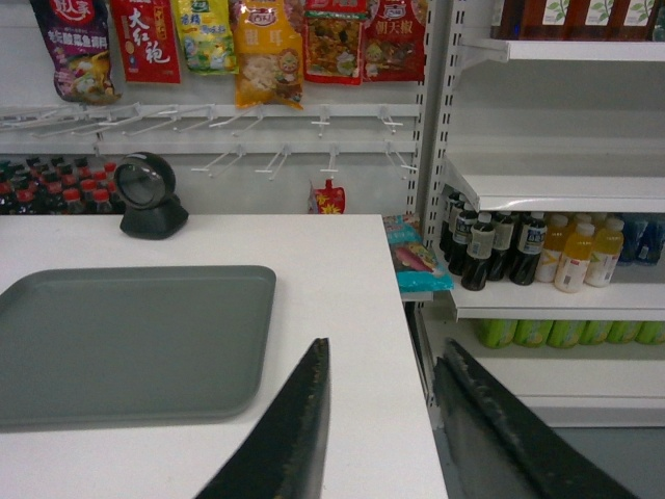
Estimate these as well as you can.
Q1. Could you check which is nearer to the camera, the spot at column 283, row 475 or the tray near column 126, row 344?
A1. the spot at column 283, row 475

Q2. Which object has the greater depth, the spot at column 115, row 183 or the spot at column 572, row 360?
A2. the spot at column 572, row 360

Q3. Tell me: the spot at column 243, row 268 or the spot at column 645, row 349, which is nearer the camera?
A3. the spot at column 243, row 268

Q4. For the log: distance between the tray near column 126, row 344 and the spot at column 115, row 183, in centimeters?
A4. approx. 31.9 centimeters

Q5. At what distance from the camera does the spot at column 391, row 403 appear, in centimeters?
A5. approx. 40.7 centimeters

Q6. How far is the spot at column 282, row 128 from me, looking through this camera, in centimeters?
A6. approx. 112.2 centimeters

